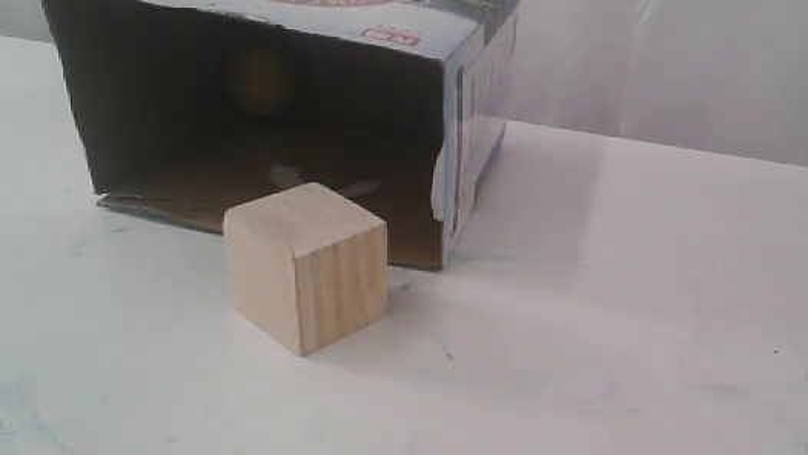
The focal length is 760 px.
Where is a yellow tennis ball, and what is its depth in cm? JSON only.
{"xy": [261, 77], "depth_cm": 62.2}
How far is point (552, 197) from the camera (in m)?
0.579
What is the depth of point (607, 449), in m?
0.360
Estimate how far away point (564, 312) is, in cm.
45.2
